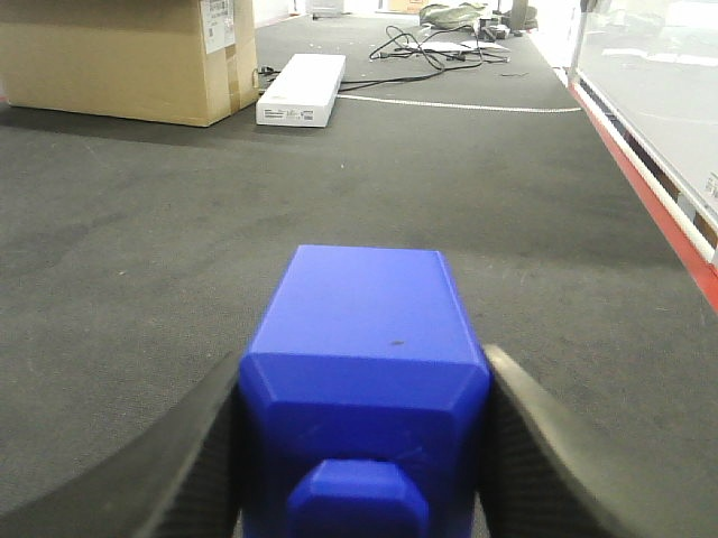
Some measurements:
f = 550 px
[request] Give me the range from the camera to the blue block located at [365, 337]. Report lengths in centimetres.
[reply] 10.4 cm
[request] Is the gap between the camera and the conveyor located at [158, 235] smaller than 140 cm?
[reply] Yes
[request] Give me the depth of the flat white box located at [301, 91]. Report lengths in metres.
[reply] 1.162 m
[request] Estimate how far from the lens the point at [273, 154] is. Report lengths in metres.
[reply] 0.950 m
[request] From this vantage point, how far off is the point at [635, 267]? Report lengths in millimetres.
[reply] 631 mm
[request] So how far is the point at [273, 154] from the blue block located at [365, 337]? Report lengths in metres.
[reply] 0.878 m
